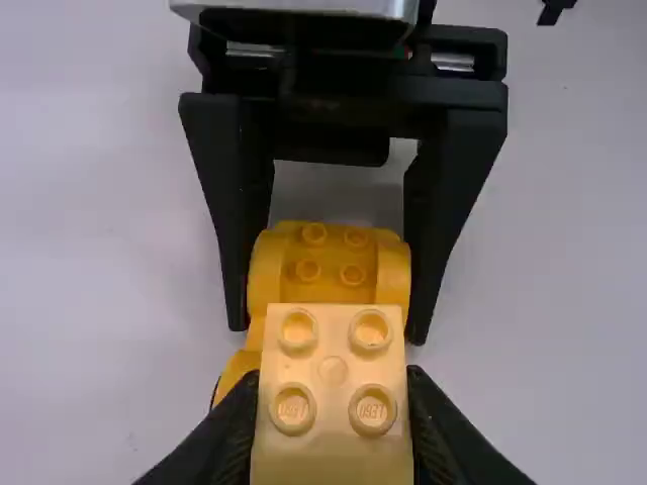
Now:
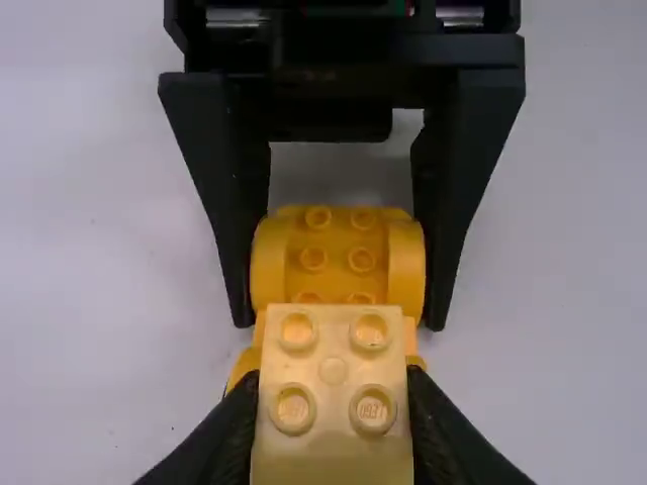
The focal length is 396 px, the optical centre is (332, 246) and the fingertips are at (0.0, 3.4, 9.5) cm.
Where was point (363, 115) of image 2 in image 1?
[362, 142]
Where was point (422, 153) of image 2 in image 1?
[413, 180]
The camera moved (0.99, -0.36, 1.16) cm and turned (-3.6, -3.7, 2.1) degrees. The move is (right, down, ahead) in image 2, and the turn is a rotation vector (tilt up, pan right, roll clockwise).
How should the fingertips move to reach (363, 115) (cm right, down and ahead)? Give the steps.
Match in image 1: (362, 142)
Lens distortion: small
With the camera's turn undone = (362, 142) rotated by (3.6, 3.7, -2.1) degrees = (384, 113)
Disparity in x = 384 - 363 = 21 px
Pixels from centre = 384 - 332 = 52 px
Depth = (focal length × move right - pixels from centre × move ahead) / disparity = (396 × 0.99 - 52 × 1.16) / 21 = (392.04 - 60.32) / 21 = 331.72 / 21 = 15.8 cm
Right of the camera = (x - centre x) × depth / focal length = (363 - 332) × 15.8 / 396 = 1.2 cm
Down from the camera = (y - centre y) × depth / focal length = (115 - 246) × 15.8 / 396 = -5.2 cm
Offset = (right, down, depth) - fingertips = (1.2, -5.2, 15.8) - (0.0, 3.4, 9.5) = (1.2, -8.6, 6.3) cm
Between the fingers? no
